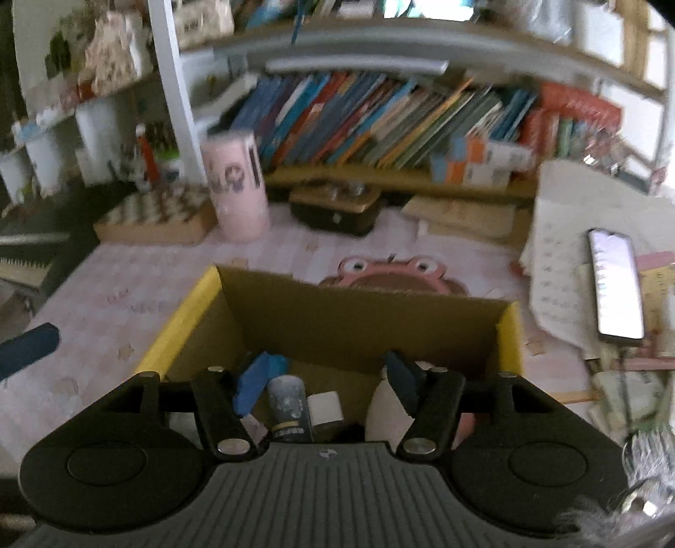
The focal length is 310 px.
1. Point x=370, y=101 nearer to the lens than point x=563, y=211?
no
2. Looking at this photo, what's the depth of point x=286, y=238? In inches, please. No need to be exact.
approx. 19 inches
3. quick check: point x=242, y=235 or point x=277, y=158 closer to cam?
point x=242, y=235
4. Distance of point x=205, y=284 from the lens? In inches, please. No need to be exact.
approx. 9 inches
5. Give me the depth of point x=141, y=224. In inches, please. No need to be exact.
approx. 19 inches
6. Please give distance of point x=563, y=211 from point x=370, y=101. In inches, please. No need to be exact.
approx. 15 inches
